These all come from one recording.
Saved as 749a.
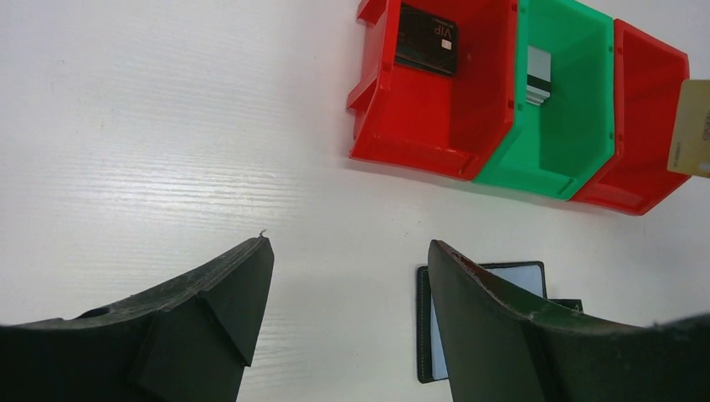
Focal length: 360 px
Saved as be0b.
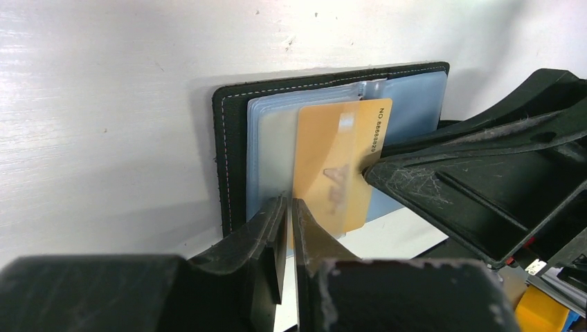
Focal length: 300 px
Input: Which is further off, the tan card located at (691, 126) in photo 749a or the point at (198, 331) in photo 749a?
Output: the tan card located at (691, 126) in photo 749a
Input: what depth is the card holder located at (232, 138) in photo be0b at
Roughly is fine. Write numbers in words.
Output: thirteen centimetres
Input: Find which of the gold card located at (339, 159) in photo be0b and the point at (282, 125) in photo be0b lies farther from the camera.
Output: the gold card located at (339, 159) in photo be0b
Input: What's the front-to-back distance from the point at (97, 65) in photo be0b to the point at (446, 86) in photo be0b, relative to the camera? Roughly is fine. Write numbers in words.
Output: eleven centimetres
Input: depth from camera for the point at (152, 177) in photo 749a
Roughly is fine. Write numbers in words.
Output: twenty-seven centimetres
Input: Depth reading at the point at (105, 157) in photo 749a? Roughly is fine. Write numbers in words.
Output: twenty-six centimetres
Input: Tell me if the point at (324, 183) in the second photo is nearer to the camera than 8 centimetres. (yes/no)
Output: no
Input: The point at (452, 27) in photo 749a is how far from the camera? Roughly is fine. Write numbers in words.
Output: thirty-seven centimetres
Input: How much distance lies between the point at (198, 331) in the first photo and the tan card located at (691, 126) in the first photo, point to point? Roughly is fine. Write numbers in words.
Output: forty-one centimetres
